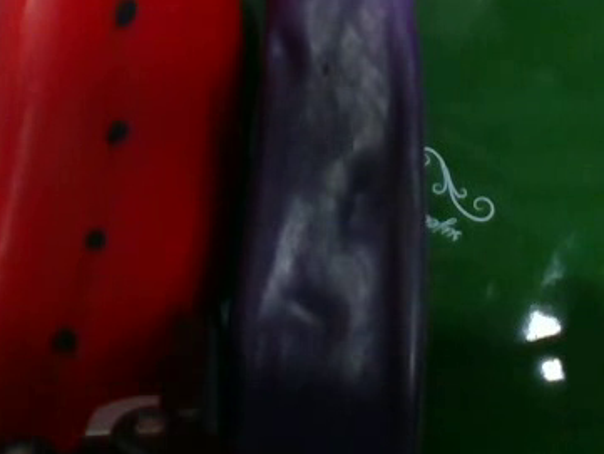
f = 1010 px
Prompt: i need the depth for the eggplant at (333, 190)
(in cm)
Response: I'd estimate 17.0 cm.

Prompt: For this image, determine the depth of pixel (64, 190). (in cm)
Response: Around 15.5 cm.

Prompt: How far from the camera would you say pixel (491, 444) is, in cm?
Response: Around 21.4 cm.

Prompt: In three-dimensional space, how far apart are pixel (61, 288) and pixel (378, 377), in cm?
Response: Estimated: 5.4 cm.

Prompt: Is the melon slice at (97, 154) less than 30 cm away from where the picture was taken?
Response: Yes

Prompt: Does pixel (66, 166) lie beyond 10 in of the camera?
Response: No

